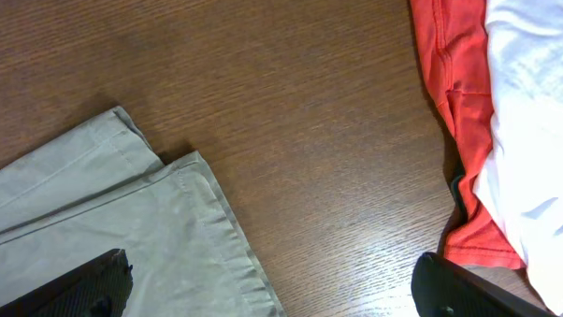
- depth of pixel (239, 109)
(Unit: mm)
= 217
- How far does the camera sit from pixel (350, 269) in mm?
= 245
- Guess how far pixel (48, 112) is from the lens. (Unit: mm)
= 198
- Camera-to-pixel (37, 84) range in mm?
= 195
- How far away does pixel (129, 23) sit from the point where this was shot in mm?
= 199
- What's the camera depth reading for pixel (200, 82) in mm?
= 211
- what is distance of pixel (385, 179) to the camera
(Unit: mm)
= 241
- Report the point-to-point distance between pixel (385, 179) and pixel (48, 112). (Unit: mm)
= 248
